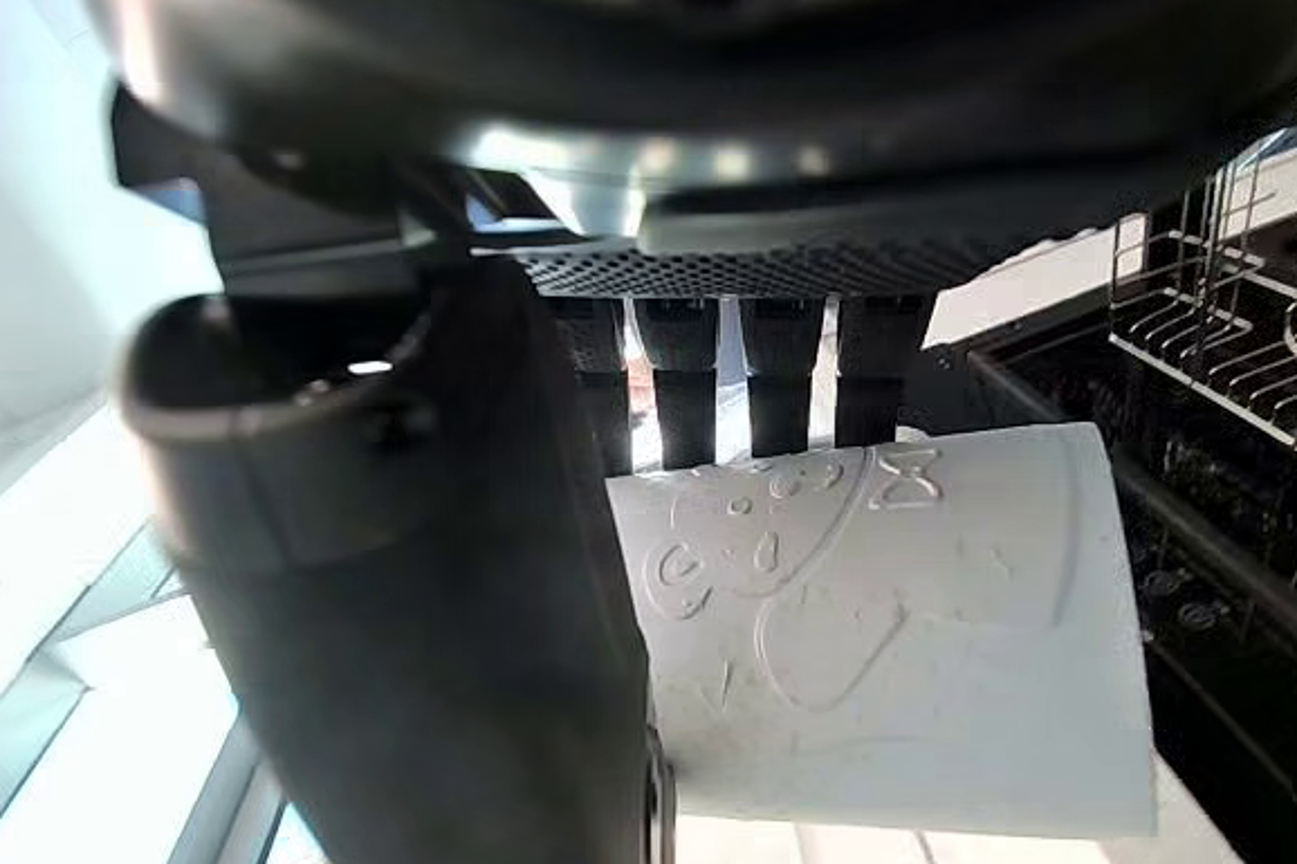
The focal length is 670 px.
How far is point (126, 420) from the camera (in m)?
0.042
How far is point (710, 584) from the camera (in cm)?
11.3
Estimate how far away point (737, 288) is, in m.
0.099
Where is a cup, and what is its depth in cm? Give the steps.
Pixel: (896, 638)
Edge pixels: (865, 449), (903, 826)
Size in the image = √((903 − 865)² + (826 − 449)²) = 379 px
Actual size ≈ 6.0 cm
Depth = focal length × actual size / size in the image = 670 × 6.0 / 379 = 10.6 cm
